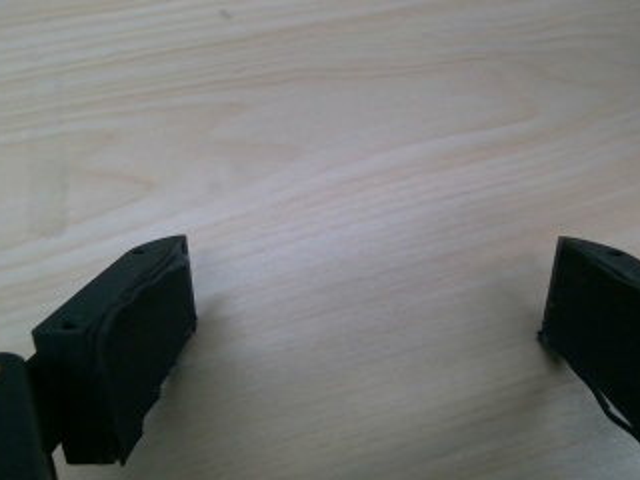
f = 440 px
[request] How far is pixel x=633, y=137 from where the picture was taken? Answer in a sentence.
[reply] The camera depth at pixel x=633, y=137 is 129 mm.
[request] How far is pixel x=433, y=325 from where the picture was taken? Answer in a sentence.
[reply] The camera depth at pixel x=433, y=325 is 104 mm.
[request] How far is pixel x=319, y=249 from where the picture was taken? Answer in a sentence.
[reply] The camera depth at pixel x=319, y=249 is 114 mm.
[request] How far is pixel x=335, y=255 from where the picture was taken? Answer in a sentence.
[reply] The camera depth at pixel x=335, y=255 is 113 mm.
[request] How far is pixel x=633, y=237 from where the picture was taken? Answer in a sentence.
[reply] The camera depth at pixel x=633, y=237 is 113 mm.
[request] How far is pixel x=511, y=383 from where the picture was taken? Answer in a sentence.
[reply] The camera depth at pixel x=511, y=383 is 97 mm.
